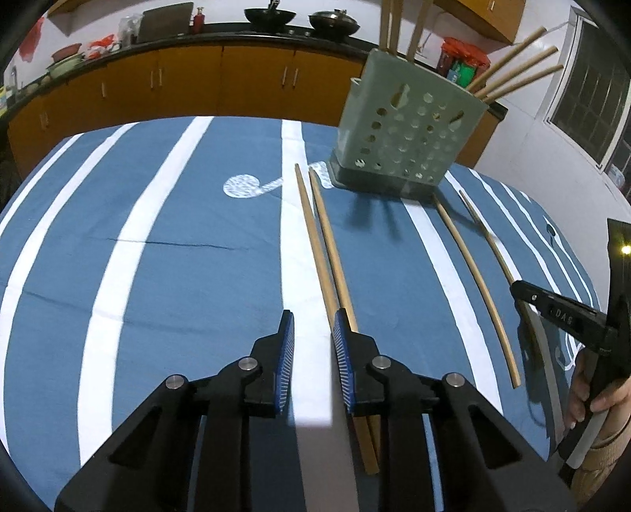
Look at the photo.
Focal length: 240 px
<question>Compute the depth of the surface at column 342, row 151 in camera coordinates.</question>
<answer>226mm.</answer>
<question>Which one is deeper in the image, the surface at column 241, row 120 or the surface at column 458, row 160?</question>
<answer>The surface at column 458, row 160.</answer>
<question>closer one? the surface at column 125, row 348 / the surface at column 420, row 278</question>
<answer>The surface at column 125, row 348.</answer>
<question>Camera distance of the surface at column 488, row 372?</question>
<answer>142mm.</answer>
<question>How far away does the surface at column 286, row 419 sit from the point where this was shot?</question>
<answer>106mm.</answer>
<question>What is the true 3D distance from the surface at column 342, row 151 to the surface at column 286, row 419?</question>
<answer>228mm.</answer>
